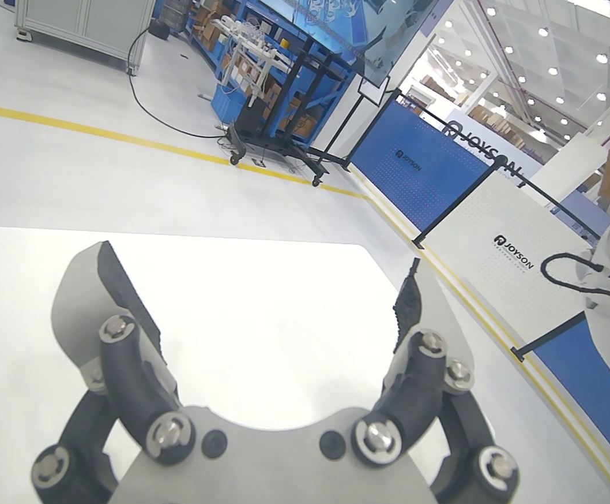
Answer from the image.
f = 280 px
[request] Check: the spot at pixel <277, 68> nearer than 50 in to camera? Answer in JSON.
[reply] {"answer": false}
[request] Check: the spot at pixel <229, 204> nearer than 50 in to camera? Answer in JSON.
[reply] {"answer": false}
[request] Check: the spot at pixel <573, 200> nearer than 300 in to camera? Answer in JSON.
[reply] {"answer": true}
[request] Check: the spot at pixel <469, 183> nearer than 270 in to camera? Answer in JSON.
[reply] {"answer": true}
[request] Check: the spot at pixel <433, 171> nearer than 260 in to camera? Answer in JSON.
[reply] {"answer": true}
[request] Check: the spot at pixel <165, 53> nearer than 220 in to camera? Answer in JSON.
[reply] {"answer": true}
